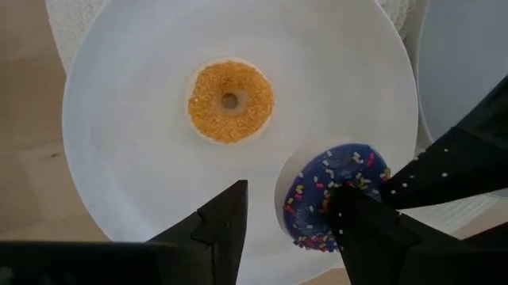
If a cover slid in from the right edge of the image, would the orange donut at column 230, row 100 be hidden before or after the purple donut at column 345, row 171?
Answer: After.
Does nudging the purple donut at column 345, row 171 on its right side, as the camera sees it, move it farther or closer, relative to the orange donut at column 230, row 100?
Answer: Closer.
